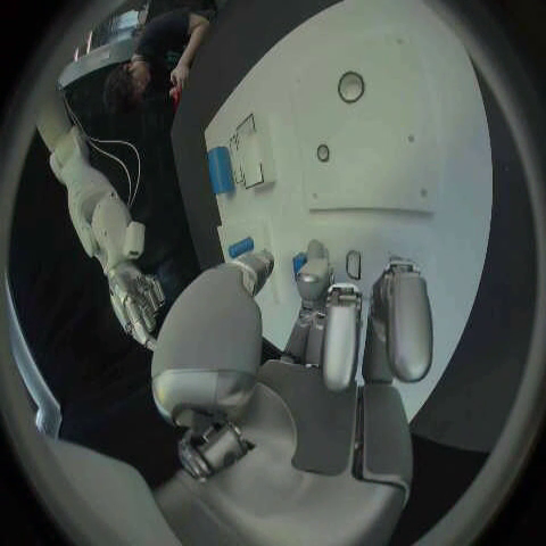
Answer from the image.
Give me the range from the camera to the spot at pixel [388, 155]. In mm, please. Reply in plain English.
Somewhere near 82 mm.
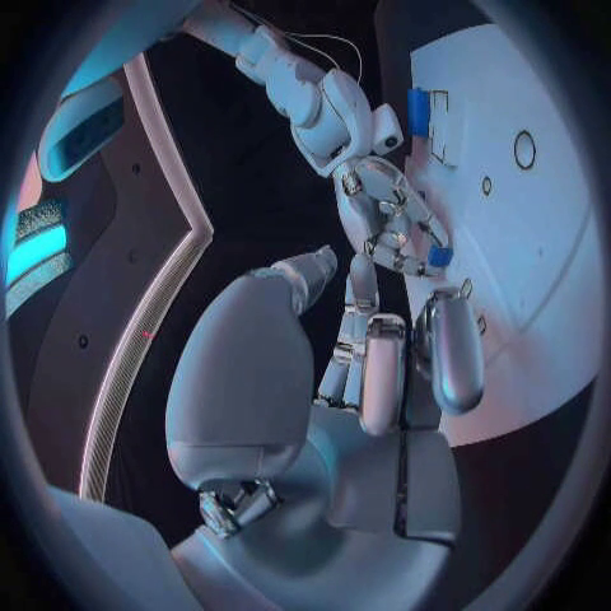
Give me the range from the camera to the spot at pixel [186, 191]. In mm, please. Reply in plain English.
Somewhere near 1348 mm.
